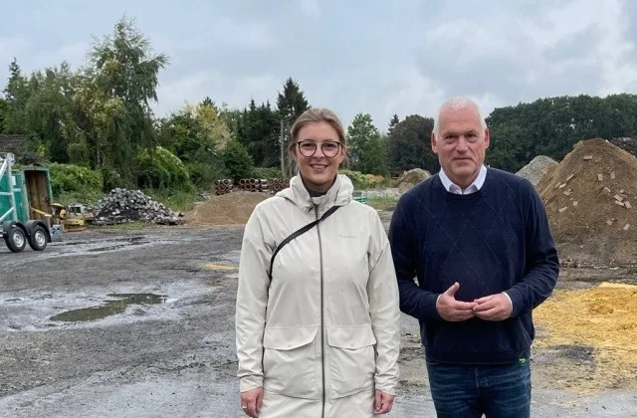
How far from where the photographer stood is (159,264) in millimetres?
14734

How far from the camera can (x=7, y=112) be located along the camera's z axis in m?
50.1

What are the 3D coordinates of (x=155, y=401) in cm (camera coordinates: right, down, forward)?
(-128, 151, 546)

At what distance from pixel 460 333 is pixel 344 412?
52cm

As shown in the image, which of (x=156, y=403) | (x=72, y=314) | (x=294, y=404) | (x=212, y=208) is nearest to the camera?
(x=294, y=404)

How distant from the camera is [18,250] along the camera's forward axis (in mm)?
17969

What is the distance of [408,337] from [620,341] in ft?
6.89

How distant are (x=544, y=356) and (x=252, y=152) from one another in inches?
2208

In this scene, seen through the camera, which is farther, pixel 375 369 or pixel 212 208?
pixel 212 208

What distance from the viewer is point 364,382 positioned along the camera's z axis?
259 centimetres

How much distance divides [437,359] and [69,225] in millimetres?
24963

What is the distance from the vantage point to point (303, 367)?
254 cm

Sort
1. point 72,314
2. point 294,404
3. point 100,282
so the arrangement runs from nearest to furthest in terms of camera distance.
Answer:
point 294,404, point 72,314, point 100,282

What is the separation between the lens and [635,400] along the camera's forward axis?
514 centimetres

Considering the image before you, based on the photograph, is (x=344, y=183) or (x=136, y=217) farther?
(x=136, y=217)

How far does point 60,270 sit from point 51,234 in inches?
219

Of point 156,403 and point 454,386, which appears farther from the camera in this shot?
point 156,403

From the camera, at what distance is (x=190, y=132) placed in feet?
169

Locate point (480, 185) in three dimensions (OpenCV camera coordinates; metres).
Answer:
(0.62, -0.09, 2.67)

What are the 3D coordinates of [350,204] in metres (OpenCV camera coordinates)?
(0.12, -0.02, 2.64)

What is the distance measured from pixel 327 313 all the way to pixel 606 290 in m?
7.75

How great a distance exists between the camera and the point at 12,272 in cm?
1416

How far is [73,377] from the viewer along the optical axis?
624cm
